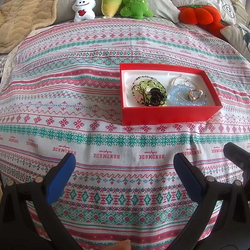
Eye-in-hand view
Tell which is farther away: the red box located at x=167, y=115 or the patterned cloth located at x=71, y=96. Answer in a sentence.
I think the patterned cloth.
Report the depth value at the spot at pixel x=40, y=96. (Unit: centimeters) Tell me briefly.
Close to 19.9 cm.
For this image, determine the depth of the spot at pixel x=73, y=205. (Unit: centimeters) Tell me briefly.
13.1 cm.
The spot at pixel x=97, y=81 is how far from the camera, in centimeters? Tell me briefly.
Close to 23.4 cm.
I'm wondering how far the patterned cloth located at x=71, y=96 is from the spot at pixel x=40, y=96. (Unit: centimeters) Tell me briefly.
About 7.9 cm.
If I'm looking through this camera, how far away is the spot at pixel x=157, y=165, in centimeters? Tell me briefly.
Maybe 17.4 cm.
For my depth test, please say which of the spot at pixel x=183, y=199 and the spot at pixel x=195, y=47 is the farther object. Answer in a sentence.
The spot at pixel x=195, y=47 is further away.
